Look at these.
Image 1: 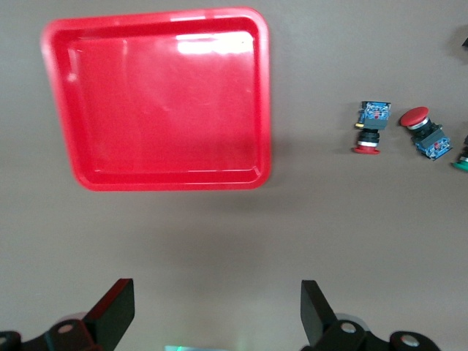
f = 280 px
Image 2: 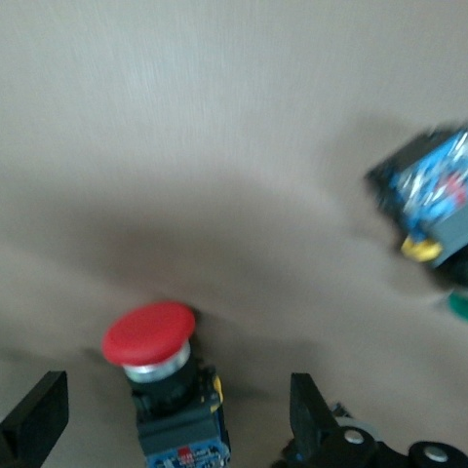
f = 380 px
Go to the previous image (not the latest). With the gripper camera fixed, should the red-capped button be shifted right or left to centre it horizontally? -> left
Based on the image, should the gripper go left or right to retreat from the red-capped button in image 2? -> right
